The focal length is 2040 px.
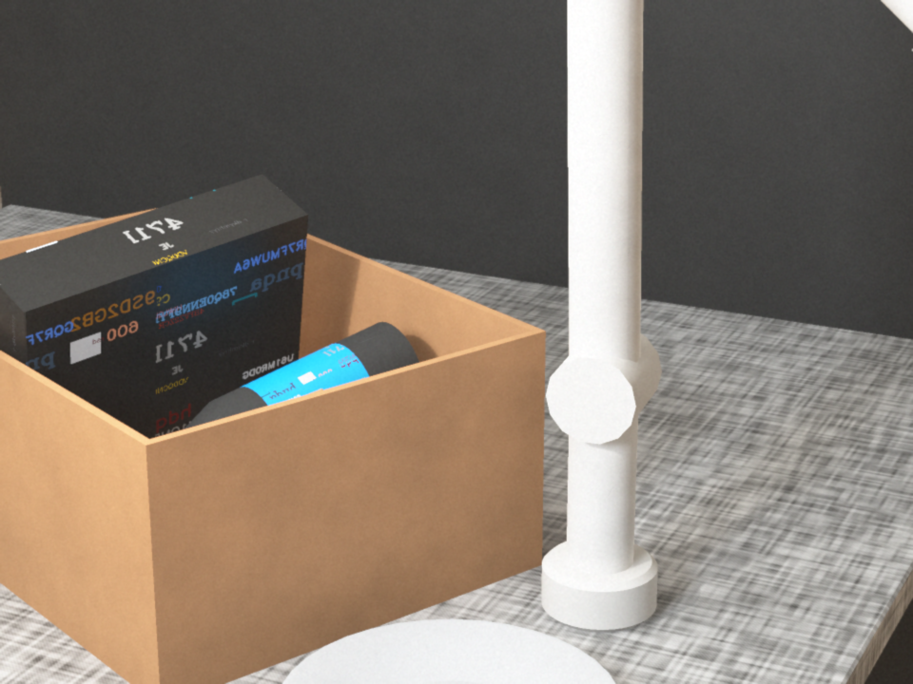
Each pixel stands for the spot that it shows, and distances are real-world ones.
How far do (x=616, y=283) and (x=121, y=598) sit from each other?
1.158 ft

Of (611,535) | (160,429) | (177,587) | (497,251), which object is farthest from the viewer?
(497,251)

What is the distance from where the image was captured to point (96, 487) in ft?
3.994

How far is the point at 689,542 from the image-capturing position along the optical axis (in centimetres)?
142.2

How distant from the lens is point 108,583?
1.233 metres

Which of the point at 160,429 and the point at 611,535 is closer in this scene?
the point at 611,535

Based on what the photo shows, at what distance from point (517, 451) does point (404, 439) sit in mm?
99

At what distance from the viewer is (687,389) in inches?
66.66

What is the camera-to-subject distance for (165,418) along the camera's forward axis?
1408 mm

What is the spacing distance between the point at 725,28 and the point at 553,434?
0.424 metres

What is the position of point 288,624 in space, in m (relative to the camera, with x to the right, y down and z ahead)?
(-0.104, 0.175, 1.260)

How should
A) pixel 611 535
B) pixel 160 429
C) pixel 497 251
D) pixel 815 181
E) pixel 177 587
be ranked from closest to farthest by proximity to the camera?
1. pixel 177 587
2. pixel 611 535
3. pixel 160 429
4. pixel 815 181
5. pixel 497 251

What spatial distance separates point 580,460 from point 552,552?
83 mm

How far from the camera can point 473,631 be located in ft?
4.138

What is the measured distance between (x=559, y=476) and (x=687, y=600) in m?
0.213

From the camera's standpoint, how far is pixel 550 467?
1543mm

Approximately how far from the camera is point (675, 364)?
1.747 m

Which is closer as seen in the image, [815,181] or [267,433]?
[267,433]

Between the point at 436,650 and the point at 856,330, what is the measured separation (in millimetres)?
709

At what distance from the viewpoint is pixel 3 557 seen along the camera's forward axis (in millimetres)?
1352

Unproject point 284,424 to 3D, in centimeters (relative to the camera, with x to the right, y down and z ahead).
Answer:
(-10.2, 4.9, 121.5)

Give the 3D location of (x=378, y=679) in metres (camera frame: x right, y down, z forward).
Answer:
(-0.047, 0.204, 1.230)
